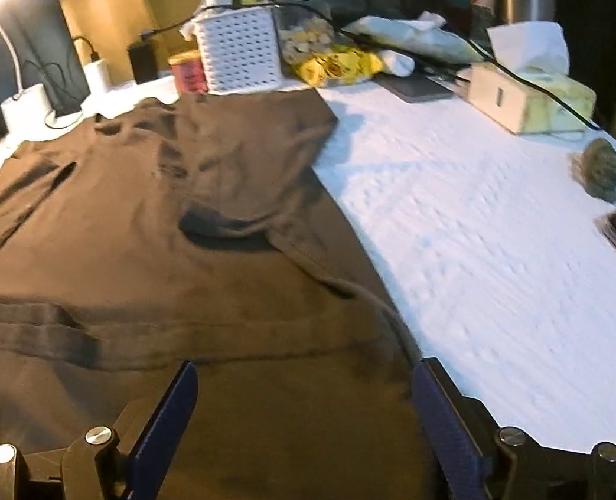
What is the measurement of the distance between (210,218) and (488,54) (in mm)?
419

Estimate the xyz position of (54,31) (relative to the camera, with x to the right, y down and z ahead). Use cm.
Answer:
(-41.3, -36.6, 41.1)

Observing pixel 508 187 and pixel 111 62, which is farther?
pixel 111 62

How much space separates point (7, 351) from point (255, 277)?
17.0 centimetres

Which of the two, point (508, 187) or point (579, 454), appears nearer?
point (579, 454)

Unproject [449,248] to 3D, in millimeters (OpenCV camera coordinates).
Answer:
(82, -1, 202)

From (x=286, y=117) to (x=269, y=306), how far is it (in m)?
0.205

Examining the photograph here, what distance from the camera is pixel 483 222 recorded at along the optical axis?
214 mm

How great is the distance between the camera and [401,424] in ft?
0.431

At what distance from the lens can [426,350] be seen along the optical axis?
0.157m

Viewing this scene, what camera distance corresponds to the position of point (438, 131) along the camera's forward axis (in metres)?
0.309

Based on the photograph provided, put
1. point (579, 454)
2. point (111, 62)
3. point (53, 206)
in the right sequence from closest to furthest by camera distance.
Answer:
point (579, 454)
point (53, 206)
point (111, 62)

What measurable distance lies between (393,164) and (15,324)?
0.974ft

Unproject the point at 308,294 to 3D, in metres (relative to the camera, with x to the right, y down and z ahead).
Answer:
(0.000, 0.023, 0.184)

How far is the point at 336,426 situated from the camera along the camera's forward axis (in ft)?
0.441

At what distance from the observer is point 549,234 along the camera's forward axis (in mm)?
200

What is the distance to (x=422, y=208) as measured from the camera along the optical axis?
0.755 ft

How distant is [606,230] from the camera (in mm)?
194

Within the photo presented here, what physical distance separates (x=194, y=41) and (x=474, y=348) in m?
0.549

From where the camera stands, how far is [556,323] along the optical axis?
0.154m

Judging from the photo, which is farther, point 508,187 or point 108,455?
point 508,187

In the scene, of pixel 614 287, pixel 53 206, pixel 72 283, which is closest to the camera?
pixel 614 287

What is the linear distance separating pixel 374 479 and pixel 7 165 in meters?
0.523
